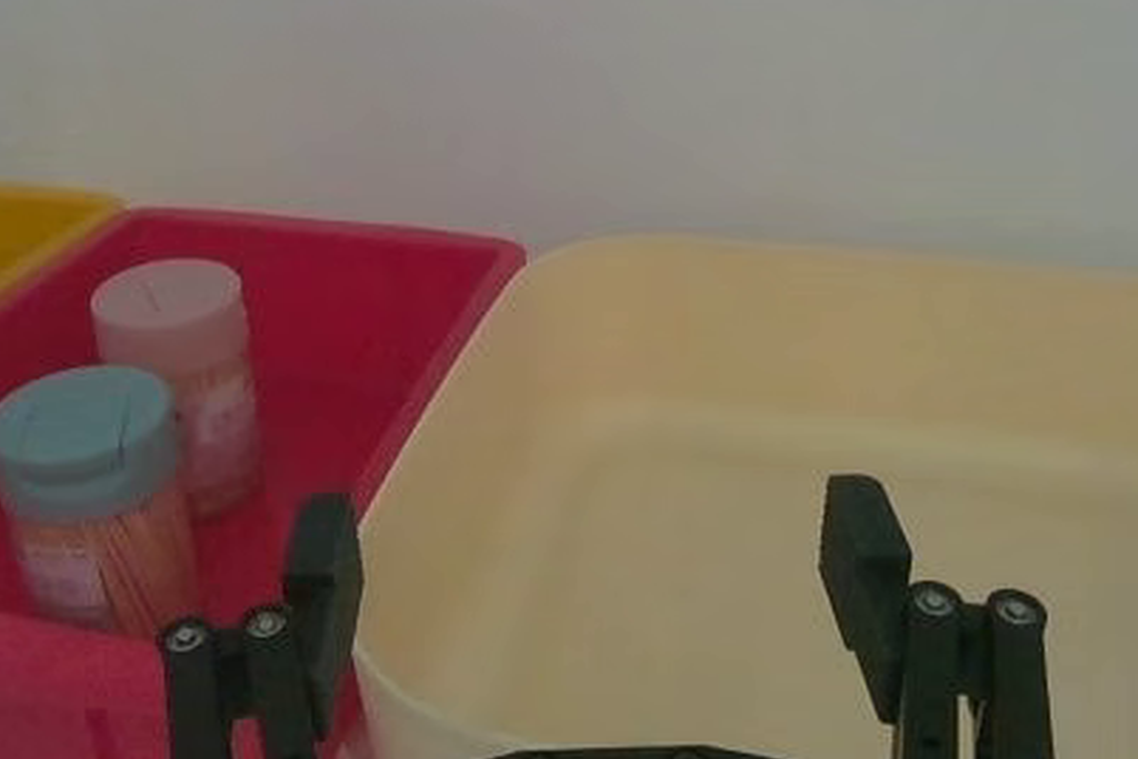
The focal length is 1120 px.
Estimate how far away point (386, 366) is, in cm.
47.6
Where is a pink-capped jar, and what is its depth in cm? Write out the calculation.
Position in the image: (171, 315)
Opposite edges: (160, 260), (203, 517)
Apparent span = √((203 - 160)² + (517 - 260)²) = 261 px
True span ≈ 9.2 cm
Depth = focal length · true span / apparent span = 1120 · 9.2 / 261 = 39.5 cm
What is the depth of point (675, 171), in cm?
53.6
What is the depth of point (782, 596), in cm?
36.8
